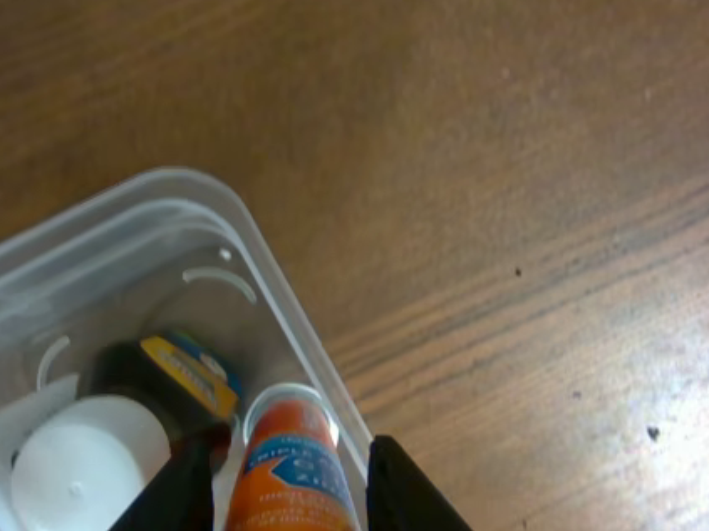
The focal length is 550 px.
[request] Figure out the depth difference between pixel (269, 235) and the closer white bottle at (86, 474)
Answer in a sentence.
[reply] Seen from the camera, pixel (269, 235) lies further off than the white bottle at (86, 474) by about 4.8 inches.
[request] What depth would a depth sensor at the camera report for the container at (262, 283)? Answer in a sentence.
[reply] By my estimate, the container at (262, 283) is 8.8 inches from the camera.
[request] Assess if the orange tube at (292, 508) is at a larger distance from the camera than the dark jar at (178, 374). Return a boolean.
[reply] False
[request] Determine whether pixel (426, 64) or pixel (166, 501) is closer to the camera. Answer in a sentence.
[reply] Comparing pixel (426, 64) and pixel (166, 501), the smaller distance from the camera belongs to pixel (166, 501).
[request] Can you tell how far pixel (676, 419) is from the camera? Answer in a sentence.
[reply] The distance from the camera to pixel (676, 419) comes out to 9.6 inches.
